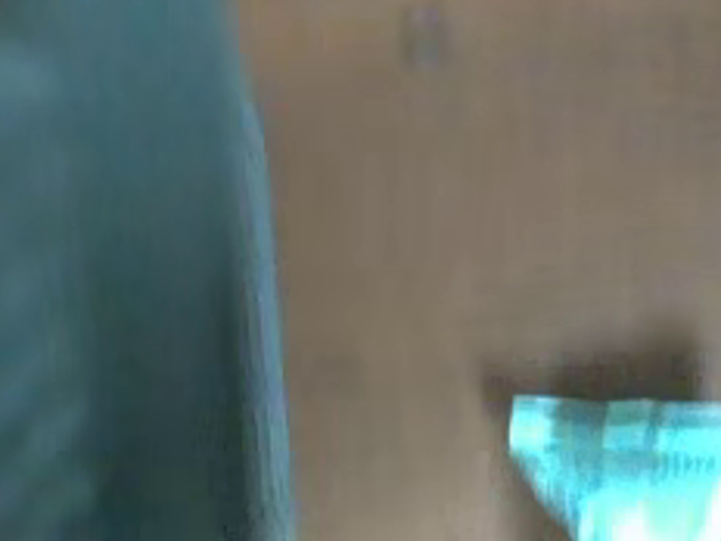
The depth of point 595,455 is 33.2 cm.
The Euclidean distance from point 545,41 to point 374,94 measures 6.3 cm.
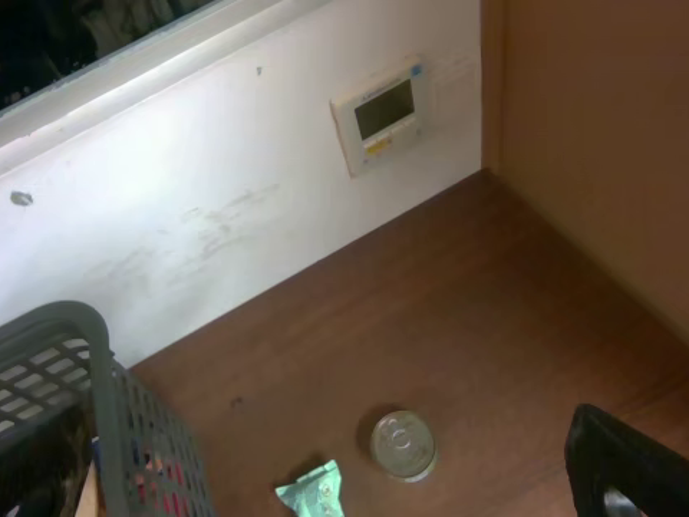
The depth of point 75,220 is 50.0 cm.
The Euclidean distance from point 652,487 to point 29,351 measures 52.4 cm.
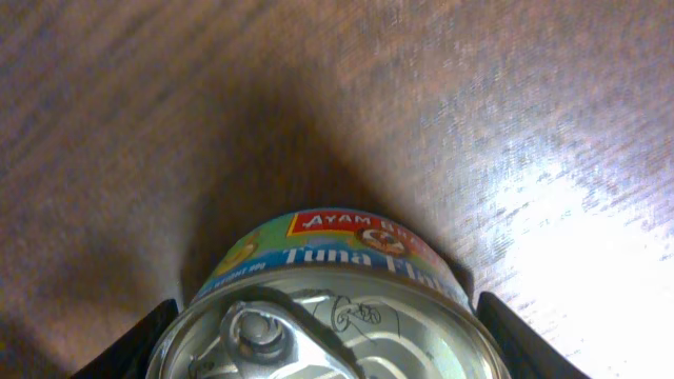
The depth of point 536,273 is 9.6 cm.
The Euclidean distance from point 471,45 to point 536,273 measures 6.5 cm.
